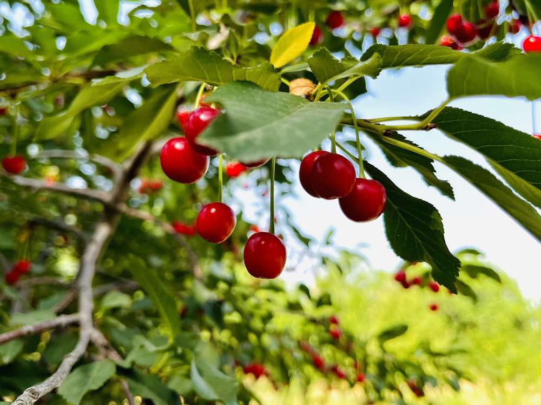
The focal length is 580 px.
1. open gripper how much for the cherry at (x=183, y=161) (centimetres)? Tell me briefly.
Approximately 2.1 centimeters.
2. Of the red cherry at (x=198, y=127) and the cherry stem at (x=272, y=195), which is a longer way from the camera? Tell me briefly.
The farther one is the cherry stem.
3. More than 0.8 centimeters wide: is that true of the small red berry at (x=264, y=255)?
Yes
